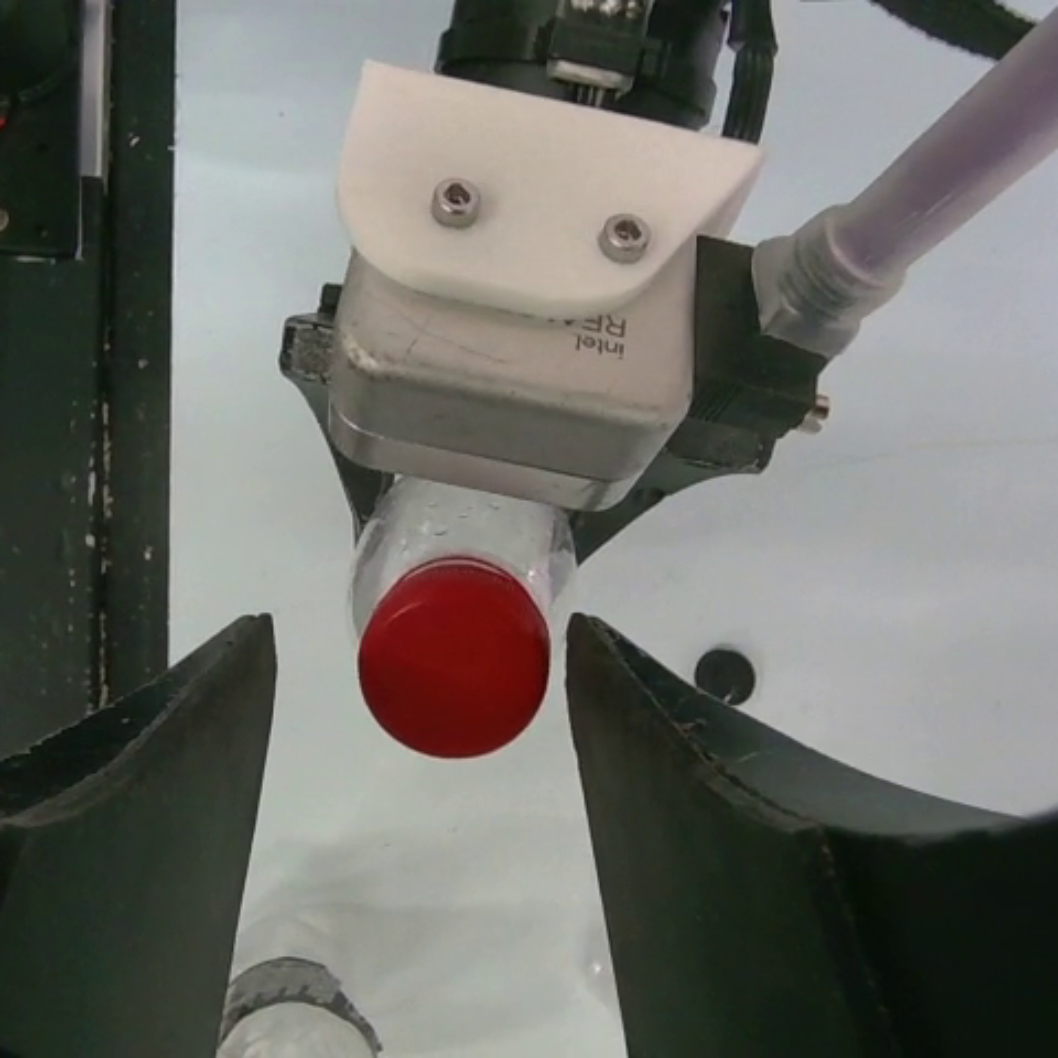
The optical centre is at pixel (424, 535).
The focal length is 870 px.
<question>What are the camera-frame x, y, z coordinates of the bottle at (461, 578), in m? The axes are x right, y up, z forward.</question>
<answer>(0.006, -0.007, 0.138)</answer>
